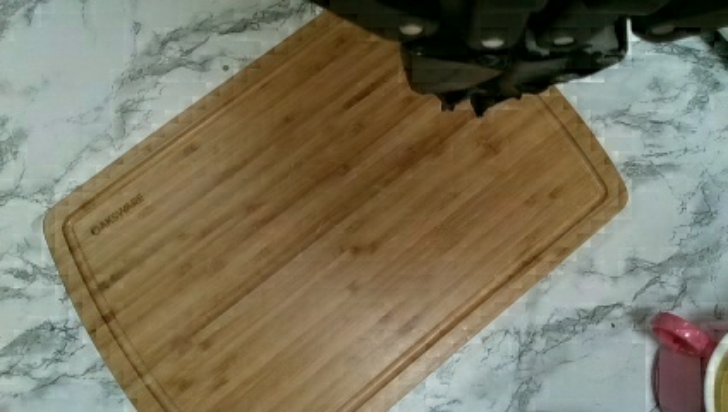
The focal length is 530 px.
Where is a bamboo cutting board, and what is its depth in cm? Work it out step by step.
Pixel: (344, 232)
Edge pixels: (118, 380), (503, 103)
Size in the image = √((503 − 118)² + (380 − 103)²) = 474 px
True size ≈ 38.3 cm
Distance = focal length × true size / size in the image = 530 × 38.3 / 474 = 42.8 cm
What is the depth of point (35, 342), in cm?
42.0
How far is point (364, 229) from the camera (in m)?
0.433
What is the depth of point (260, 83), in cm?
46.2
